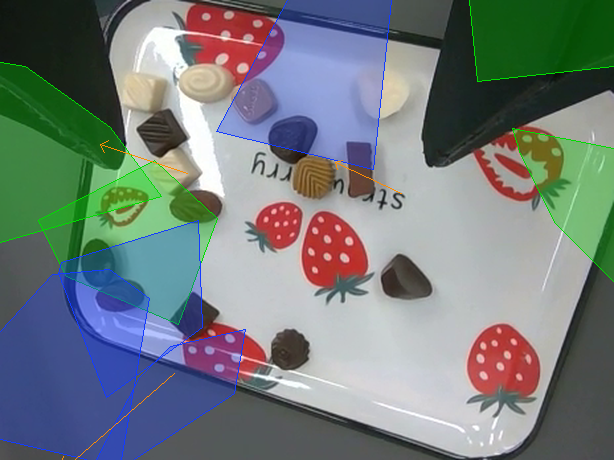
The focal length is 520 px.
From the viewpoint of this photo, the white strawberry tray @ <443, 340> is 35.8 cm away.
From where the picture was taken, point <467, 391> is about 36.0 cm away.
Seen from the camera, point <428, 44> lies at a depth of 31.9 cm.
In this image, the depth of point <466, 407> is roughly 36.2 cm.
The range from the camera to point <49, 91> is 9.6 cm.
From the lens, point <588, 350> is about 34.5 cm away.
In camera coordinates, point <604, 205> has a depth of 32.1 cm.
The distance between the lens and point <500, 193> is 33.6 cm.
